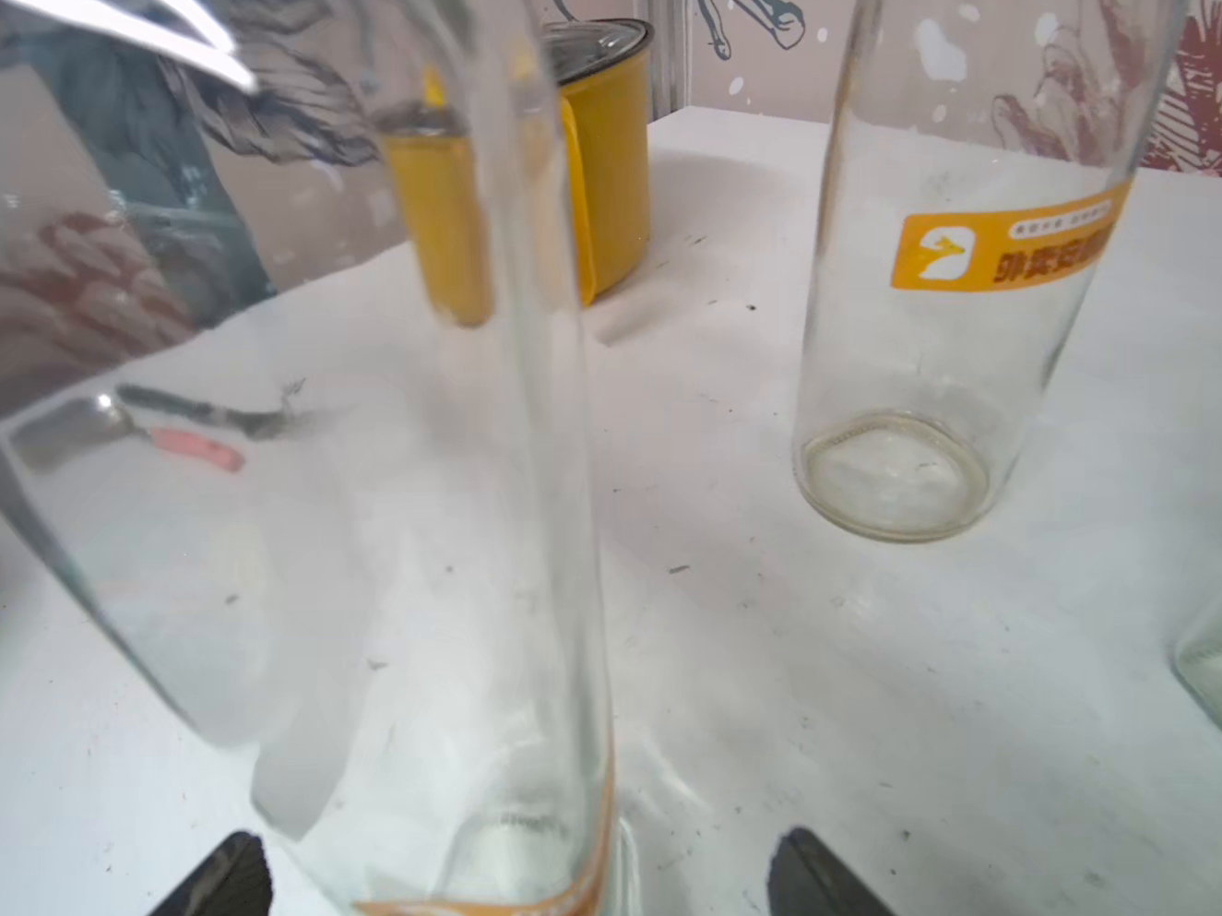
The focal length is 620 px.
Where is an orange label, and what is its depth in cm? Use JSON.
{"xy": [1000, 250], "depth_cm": 15.8}
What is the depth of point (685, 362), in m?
0.34
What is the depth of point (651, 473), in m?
0.29
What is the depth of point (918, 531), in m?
0.23
